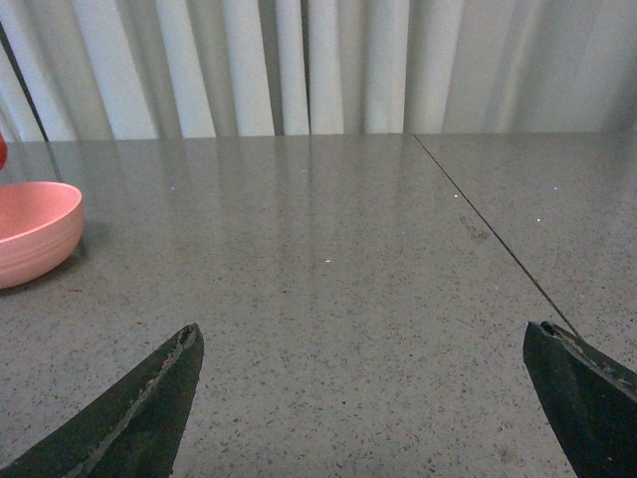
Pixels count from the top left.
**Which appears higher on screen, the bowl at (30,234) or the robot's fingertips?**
The bowl at (30,234).

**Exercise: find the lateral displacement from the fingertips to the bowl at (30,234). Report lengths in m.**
Left by 0.230 metres.

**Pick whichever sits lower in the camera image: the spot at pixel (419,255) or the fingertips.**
The fingertips.

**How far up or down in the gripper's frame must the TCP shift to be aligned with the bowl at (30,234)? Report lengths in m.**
Down by 0.075 metres.

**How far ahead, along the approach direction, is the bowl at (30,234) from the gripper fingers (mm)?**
188 millimetres.

